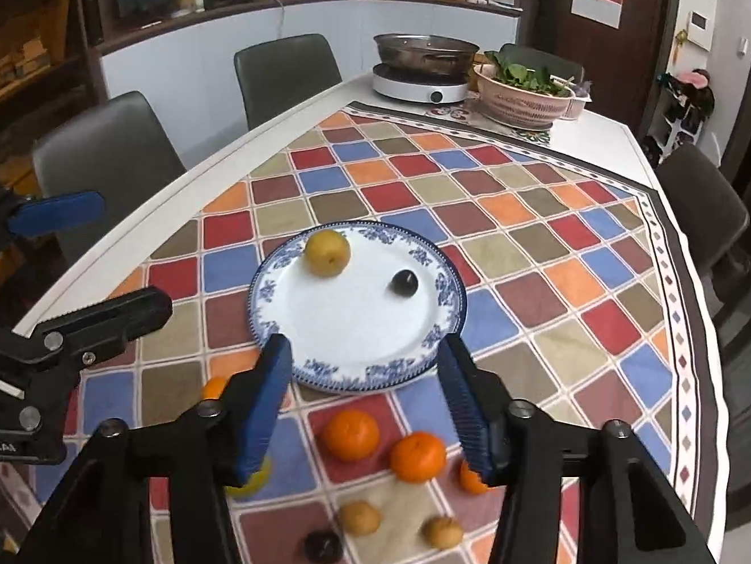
Query: For the blue-rimmed plate and the dark round fruit at pixel (323, 547), which is farther from the camera? Reply in plain English.
Result: The blue-rimmed plate is deeper.
Query: How wide is the blue-rimmed plate from the gripper's point of view? Reply in plain English.
Result: I'd say 214 millimetres.
Query: How much is the distance from the small yellow fruit at pixel (325, 247) to the blue-rimmed plate at pixel (357, 337)? Reply in plain English.
Result: About 95 millimetres.
Query: 30 millimetres wide hole, the small yellow fruit at pixel (325, 247) pass or not
Result: No
Query: distance camera the small yellow fruit at pixel (325, 247)
Reply in plain English.
Result: The small yellow fruit at pixel (325, 247) sits about 349 millimetres away.
